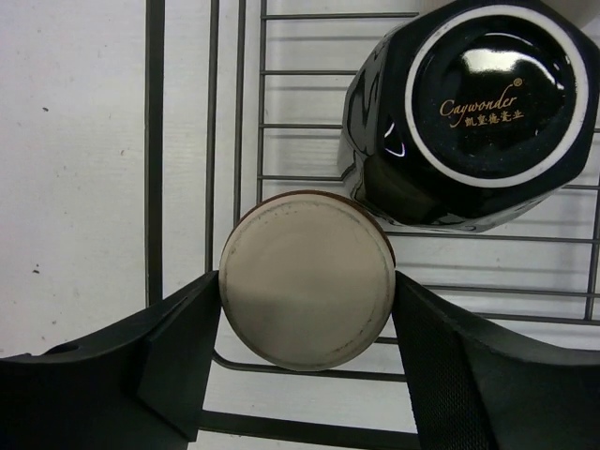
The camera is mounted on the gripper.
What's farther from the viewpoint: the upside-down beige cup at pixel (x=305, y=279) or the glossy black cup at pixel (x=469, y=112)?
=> The upside-down beige cup
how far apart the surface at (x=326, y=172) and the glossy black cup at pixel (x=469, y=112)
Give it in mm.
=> ~142 millimeters
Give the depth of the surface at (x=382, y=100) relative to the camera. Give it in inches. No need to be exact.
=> ~4 inches
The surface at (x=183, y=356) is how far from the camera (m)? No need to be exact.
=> ~0.11 meters
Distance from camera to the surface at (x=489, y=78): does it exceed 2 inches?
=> Yes
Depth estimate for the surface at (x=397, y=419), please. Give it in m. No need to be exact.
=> ~0.25 meters
